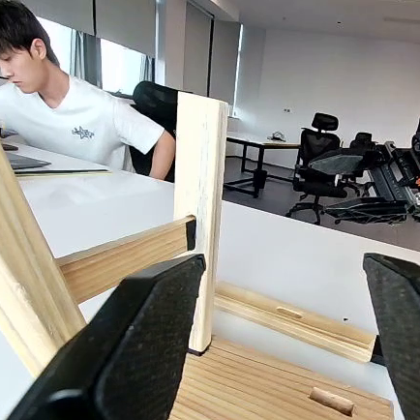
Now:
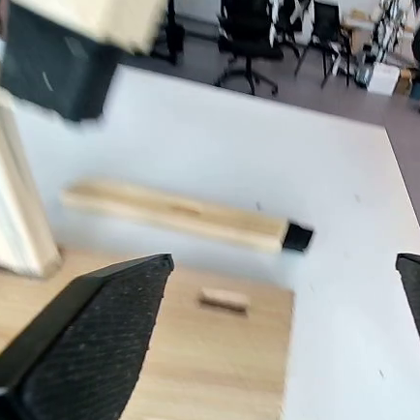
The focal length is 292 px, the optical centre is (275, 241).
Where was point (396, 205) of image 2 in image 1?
out of view
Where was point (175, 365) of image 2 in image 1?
out of view
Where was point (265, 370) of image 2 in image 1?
out of view
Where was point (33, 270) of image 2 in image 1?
[192, 347]
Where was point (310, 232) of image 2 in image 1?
hidden
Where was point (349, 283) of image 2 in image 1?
out of view
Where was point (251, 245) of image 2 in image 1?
[344, 354]
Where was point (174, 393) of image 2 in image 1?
out of view
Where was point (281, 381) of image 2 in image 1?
out of view
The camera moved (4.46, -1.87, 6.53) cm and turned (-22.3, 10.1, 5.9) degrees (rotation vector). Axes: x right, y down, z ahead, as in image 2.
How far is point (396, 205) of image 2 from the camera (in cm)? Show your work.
Match in image 1: out of view, so can't triangulate
Depth by eye: about 40.2 cm
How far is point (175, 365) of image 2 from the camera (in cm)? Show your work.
Match in image 1: out of view, so can't triangulate
Depth by eye: about 17.2 cm
